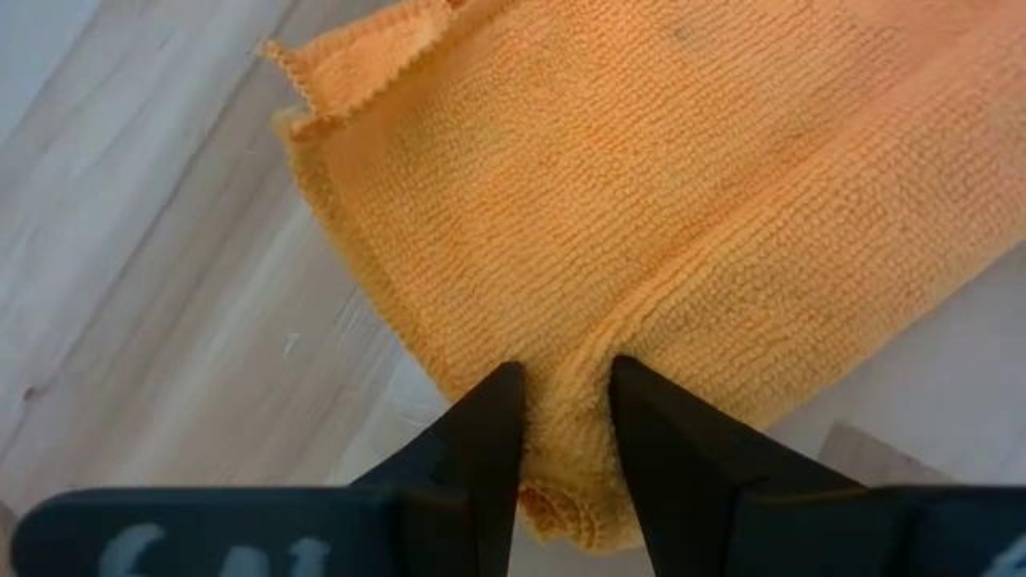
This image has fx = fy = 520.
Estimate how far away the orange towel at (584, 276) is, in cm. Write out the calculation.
Real size ≈ 12.6 cm
Edge pixels: (355, 276), (973, 276)
Apparent size = 973 - 355 = 618 px
Distance from the camera = focal length · real size / apparent size = 520 · 12.6 / 618 = 10.6 cm
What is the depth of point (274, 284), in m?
0.12
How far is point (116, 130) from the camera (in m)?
0.13
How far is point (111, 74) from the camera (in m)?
0.13
